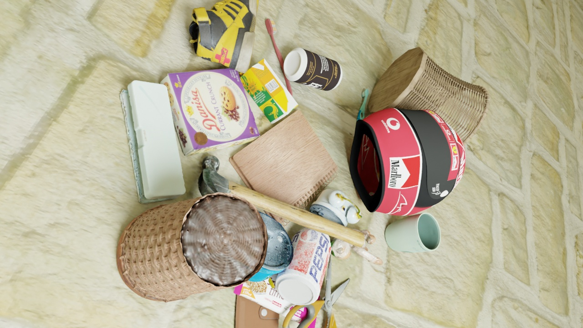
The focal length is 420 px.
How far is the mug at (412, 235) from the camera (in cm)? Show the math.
Endpoints: (384, 233), (440, 233)
Actual span ≈ 13.0 cm
Span in the image = 440 − 384 = 56 px
Depth = focal length × actual span / span in the image = 420 × 13.0 / 56 = 97.5 cm
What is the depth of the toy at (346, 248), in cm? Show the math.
Endpoints: (332, 252), (381, 260)
Actual span ≈ 10.4 cm
Span in the image = √((381 − 332)² + (260 − 252)²) = 50 px
Depth = focal length × actual span / span in the image = 420 × 10.4 / 50 = 87.4 cm
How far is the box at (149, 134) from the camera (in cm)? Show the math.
Endpoints: (140, 80), (163, 201)
Actual span ≈ 20.2 cm
Span in the image = √((163 − 140)² + (201 − 80)²) = 123 px
Depth = focal length × actual span / span in the image = 420 × 20.2 / 123 = 69.0 cm
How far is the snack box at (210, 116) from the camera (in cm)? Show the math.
Endpoints: (197, 70), (222, 148)
Actual span ≈ 15.1 cm
Span in the image = √((222 − 197)² + (148 − 70)²) = 82 px
Depth = focal length × actual span / span in the image = 420 × 15.1 / 82 = 77.3 cm
